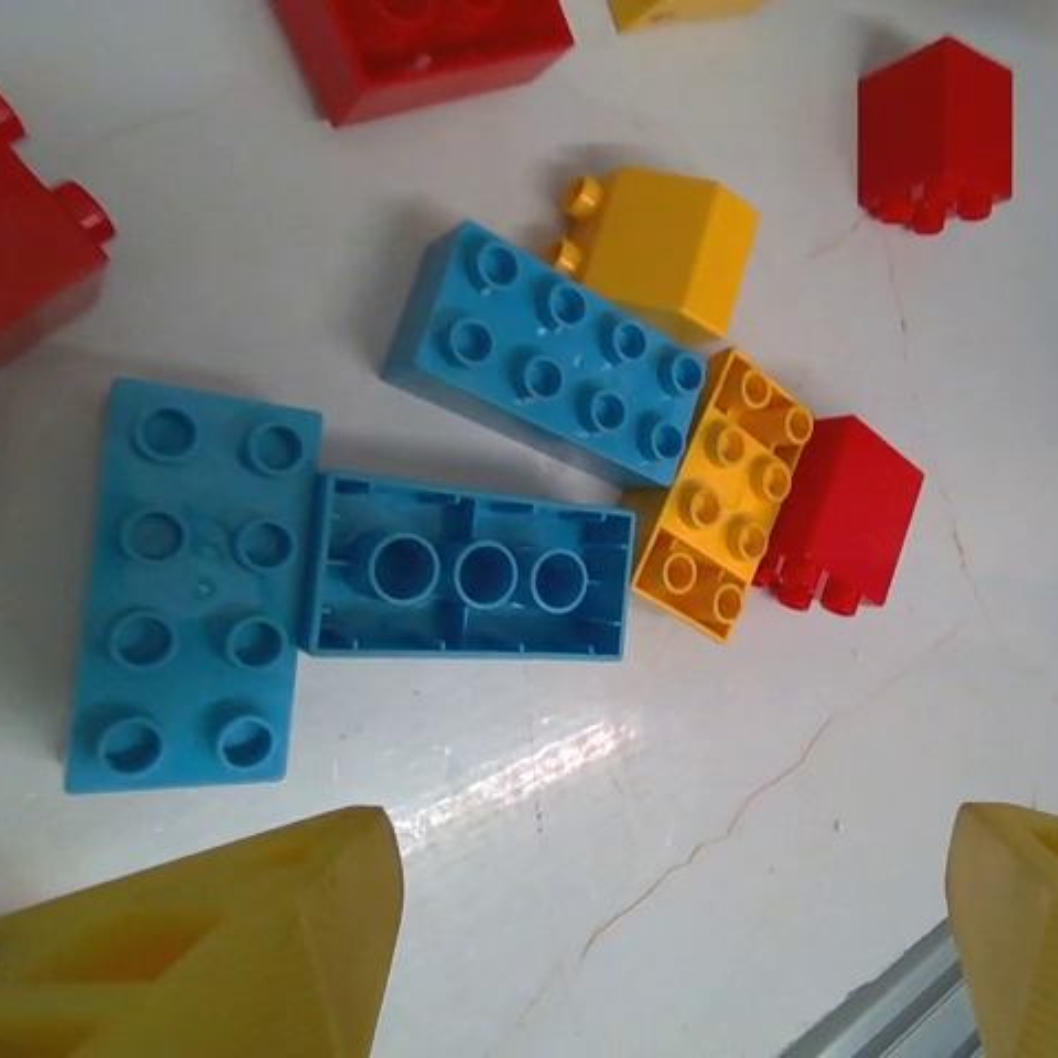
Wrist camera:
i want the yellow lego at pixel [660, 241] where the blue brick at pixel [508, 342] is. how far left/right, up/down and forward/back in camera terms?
0.030 meters left, 0.025 meters down, 0.014 meters back
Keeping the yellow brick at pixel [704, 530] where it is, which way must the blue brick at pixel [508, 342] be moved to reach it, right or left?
right
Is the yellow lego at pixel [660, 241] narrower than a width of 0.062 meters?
yes
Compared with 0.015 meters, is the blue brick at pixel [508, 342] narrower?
no
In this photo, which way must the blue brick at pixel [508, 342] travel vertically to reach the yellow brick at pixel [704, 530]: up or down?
down
